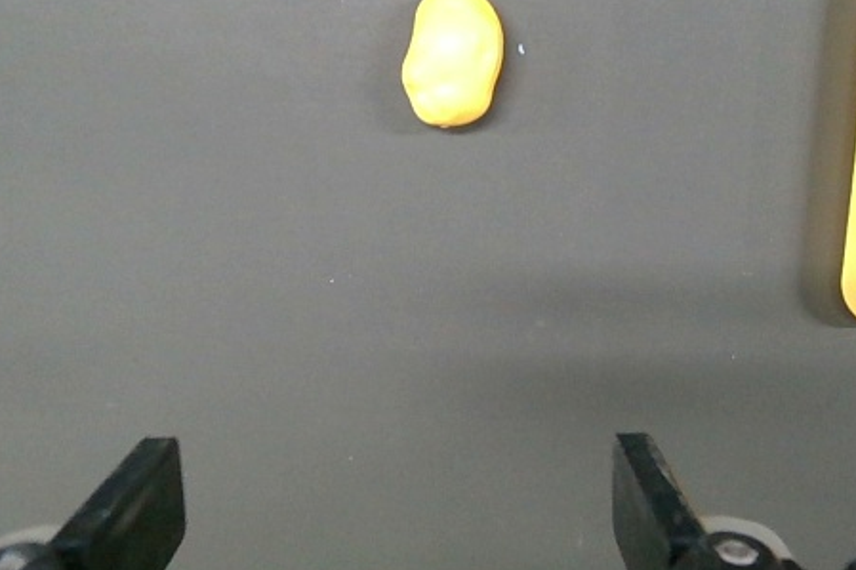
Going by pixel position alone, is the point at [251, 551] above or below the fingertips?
below
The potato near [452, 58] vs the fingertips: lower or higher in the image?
higher
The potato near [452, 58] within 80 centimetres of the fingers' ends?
yep
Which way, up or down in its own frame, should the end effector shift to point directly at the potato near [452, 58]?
up
